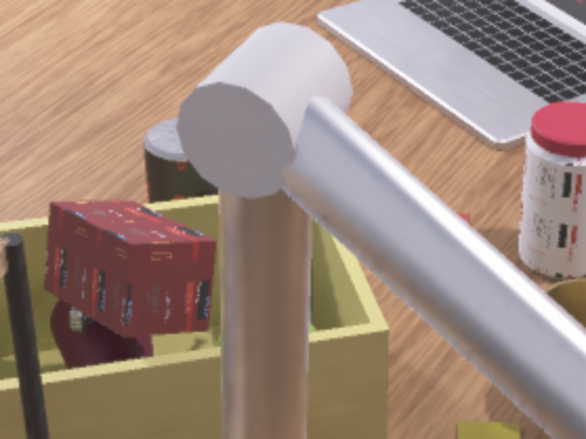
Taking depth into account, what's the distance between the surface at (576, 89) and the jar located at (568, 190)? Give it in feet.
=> about 1.1 feet
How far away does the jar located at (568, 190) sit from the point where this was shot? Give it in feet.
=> about 4.6 feet
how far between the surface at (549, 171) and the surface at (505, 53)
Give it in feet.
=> about 1.3 feet
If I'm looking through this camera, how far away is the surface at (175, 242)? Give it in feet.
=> about 3.9 feet
